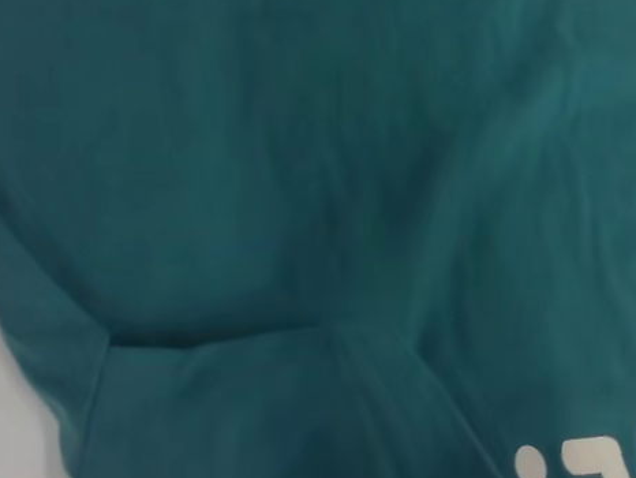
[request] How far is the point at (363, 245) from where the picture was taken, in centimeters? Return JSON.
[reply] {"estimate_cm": 28.6}
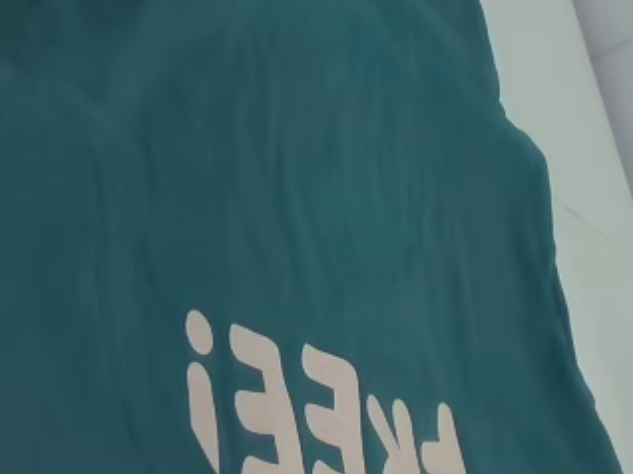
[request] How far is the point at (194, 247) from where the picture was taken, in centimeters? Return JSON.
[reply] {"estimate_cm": 35.8}
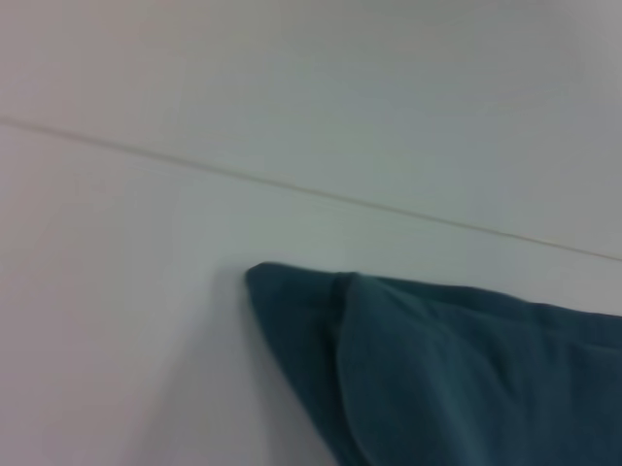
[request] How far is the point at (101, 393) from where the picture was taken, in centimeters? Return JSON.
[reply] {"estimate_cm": 22.9}
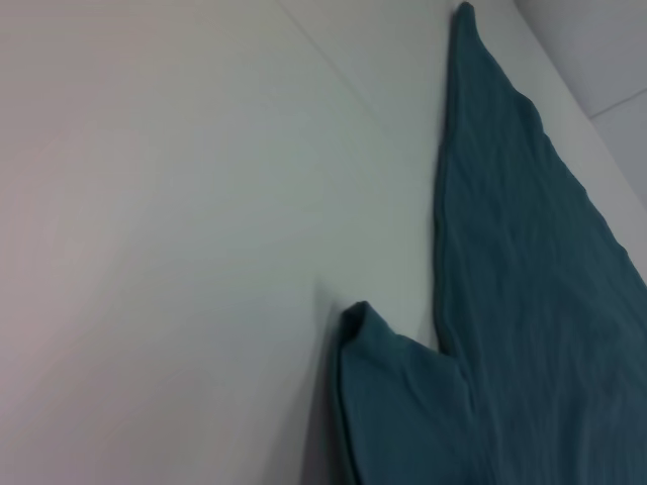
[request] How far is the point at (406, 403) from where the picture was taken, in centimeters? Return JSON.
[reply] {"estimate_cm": 25.9}
